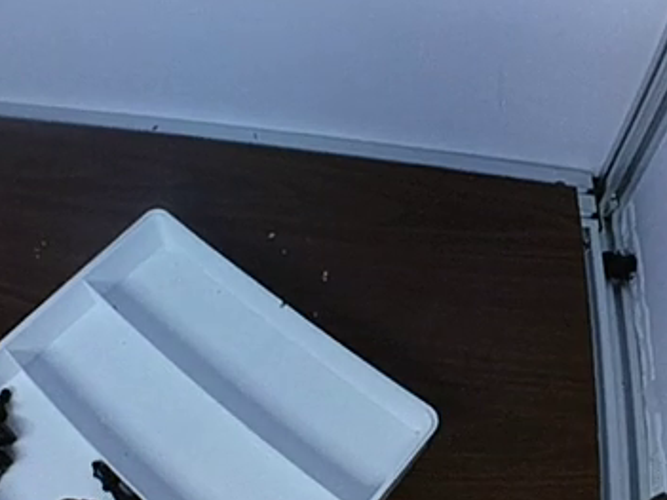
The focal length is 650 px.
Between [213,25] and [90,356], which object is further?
[213,25]

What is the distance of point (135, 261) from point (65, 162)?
0.513 feet

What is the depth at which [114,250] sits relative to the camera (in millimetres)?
477

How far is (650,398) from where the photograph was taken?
46.8cm

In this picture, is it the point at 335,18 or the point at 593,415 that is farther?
the point at 335,18

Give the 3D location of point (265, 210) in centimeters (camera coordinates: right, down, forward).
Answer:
(-5.9, -3.4, 55.2)

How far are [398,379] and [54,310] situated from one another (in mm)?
260

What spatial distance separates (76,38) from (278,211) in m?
0.253

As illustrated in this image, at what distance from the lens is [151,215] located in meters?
0.497

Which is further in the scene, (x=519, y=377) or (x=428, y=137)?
(x=428, y=137)

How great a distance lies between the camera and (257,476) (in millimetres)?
417

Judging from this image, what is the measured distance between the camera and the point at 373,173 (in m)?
0.580

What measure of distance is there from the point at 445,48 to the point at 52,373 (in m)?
0.406

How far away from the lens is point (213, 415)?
441 mm

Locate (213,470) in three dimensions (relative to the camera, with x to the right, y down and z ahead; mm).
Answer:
(-82, 150, 417)

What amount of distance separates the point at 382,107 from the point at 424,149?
0.061m

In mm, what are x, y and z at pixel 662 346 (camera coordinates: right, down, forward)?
(268, 84, 479)

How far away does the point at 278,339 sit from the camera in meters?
0.479

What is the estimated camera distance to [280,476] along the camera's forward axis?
417mm

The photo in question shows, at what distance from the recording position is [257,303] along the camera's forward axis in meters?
0.479

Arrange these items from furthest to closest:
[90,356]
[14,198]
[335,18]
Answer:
[14,198] > [335,18] > [90,356]

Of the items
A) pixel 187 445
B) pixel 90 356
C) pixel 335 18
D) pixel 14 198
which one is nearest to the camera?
pixel 187 445

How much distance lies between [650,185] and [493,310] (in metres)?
0.203
